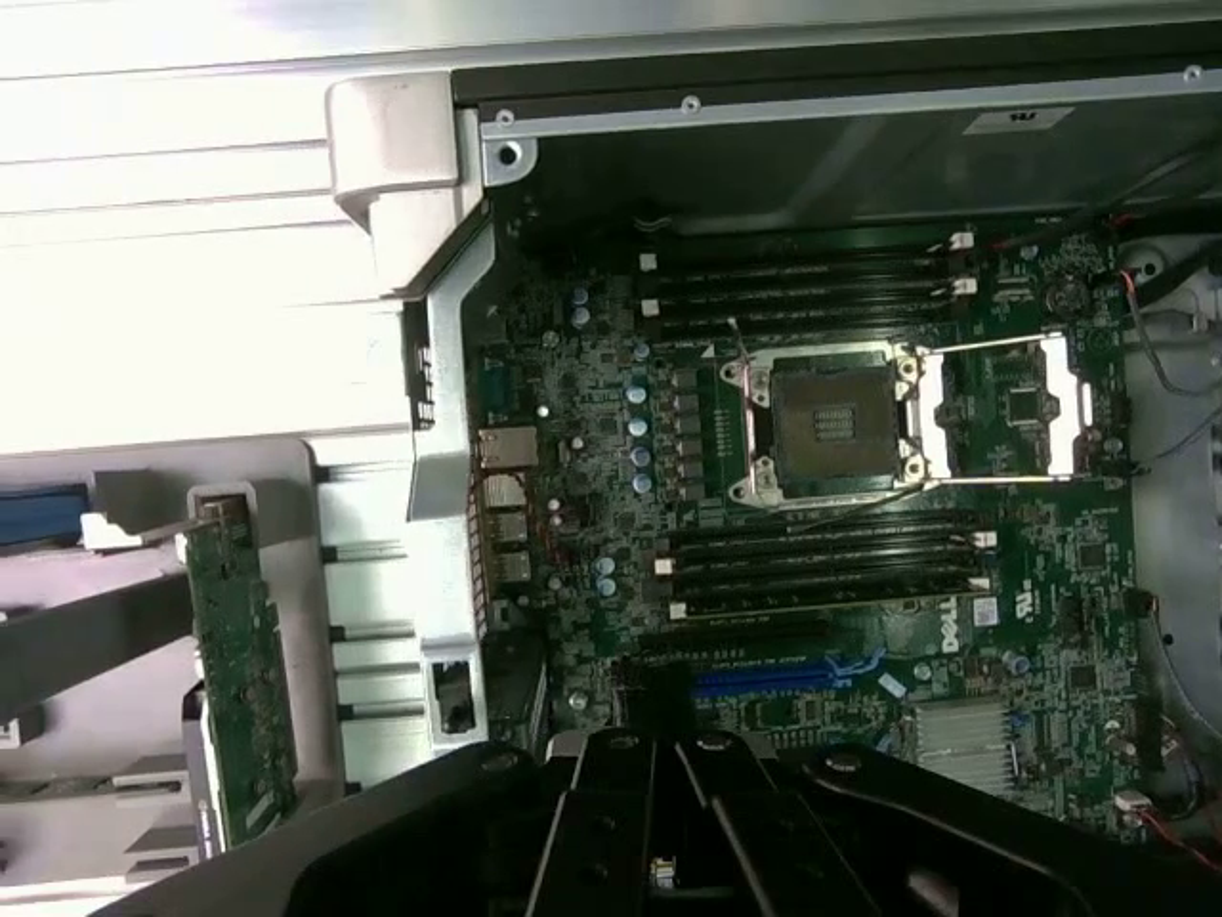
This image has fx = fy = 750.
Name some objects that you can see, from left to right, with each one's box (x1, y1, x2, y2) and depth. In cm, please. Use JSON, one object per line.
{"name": "green circuit board card", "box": [187, 497, 296, 848], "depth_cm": 31.1}
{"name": "green computer motherboard", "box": [468, 222, 1142, 837], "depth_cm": 35.0}
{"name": "black RAM slot", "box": [676, 569, 972, 619], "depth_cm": 34.8}
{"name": "blue plastic part", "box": [691, 648, 886, 699], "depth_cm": 34.9}
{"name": "metal CPU socket", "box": [771, 361, 897, 491], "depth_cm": 34.9}
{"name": "silver heat sink", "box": [915, 699, 1014, 797], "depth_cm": 35.2}

